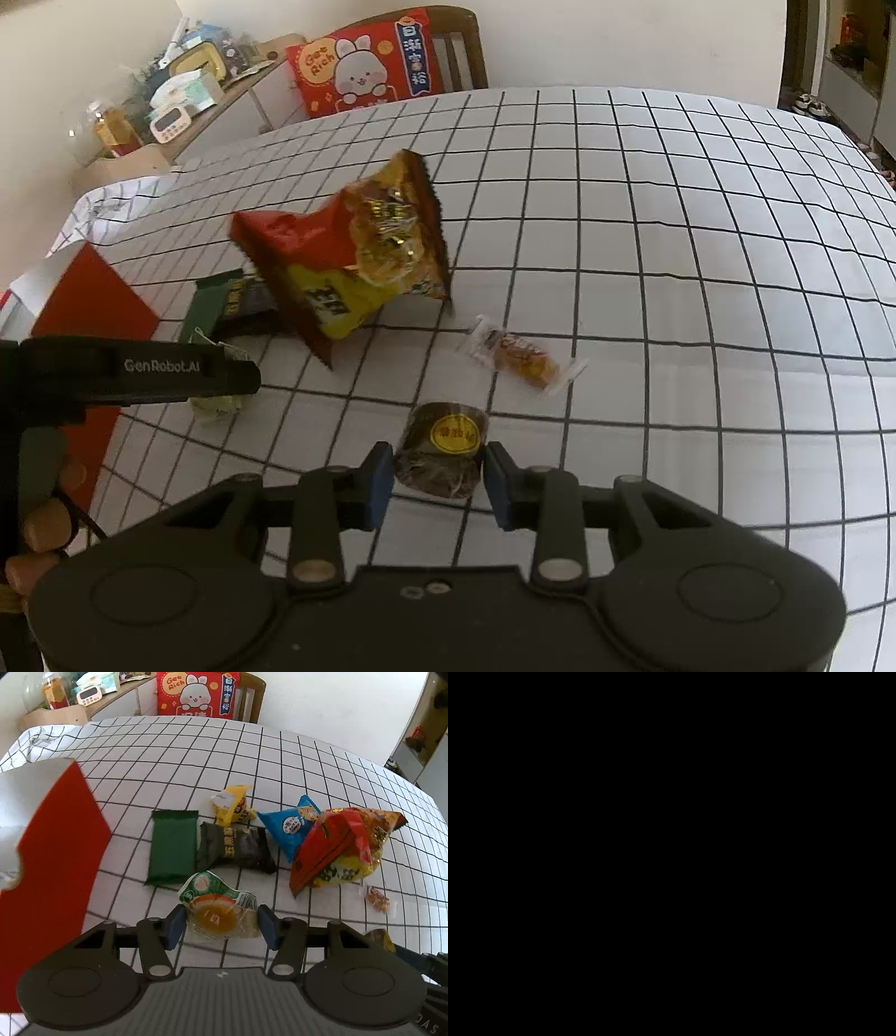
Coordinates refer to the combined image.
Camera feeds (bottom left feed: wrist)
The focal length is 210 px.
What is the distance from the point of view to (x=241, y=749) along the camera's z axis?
313 millimetres

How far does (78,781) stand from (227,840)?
14.4cm

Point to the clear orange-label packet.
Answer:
(221, 916)

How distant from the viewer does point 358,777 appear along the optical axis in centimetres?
31.2

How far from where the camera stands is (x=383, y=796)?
11.66 inches

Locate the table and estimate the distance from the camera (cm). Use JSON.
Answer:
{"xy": [280, 764], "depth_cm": 30.0}

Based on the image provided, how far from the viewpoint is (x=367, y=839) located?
0.438ft

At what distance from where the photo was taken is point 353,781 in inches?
11.94

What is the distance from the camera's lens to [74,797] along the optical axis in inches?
5.49

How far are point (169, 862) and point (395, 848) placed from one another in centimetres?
31.5

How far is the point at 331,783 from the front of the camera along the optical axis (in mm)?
289

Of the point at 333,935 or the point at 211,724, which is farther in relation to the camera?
the point at 211,724

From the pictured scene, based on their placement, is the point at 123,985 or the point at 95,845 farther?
the point at 95,845

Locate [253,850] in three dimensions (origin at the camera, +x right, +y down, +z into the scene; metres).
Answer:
(0.029, -0.007, 0.188)

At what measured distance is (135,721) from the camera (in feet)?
1.20

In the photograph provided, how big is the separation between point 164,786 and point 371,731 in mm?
1135

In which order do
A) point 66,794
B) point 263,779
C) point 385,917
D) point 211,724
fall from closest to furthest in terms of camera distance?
1. point 66,794
2. point 385,917
3. point 263,779
4. point 211,724

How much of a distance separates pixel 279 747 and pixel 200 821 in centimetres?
22.3

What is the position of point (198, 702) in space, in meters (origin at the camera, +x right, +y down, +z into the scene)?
(-0.095, -0.646, 0.680)
